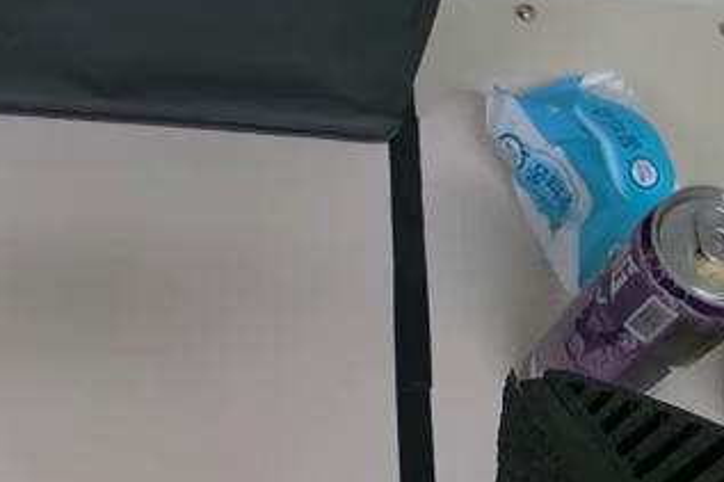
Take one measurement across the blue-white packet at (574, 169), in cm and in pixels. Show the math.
Physical size ≈ 7.9 cm
Edges: (518, 197), (653, 130)
Apparent size = √((653 − 518)² + (197 − 130)²) = 151 px
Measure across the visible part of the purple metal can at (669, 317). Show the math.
Physical size ≈ 5.2 cm
Edges: (610, 261), (706, 352)
Apparent size = √((706 − 610)² + (352 − 261)²) = 132 px
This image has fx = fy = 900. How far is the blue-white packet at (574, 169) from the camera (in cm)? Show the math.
Distance from the camera = focal length × physical size ÷ apparent size = 900 × 7.9 ÷ 151 = 47.1 cm
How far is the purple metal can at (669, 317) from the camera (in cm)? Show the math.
Distance from the camera = focal length × physical size ÷ apparent size = 900 × 5.2 ÷ 132 = 35.5 cm
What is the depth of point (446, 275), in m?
0.498
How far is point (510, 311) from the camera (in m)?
0.492
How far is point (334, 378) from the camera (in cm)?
46.7
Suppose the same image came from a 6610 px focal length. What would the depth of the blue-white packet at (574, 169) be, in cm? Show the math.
Distance from the camera = focal length × physical size ÷ apparent size = 6610 × 7.9 ÷ 151 = 345.8 cm
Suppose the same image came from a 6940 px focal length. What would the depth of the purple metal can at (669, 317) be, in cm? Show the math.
Distance from the camera = focal length × physical size ÷ apparent size = 6940 × 5.2 ÷ 132 = 273.4 cm
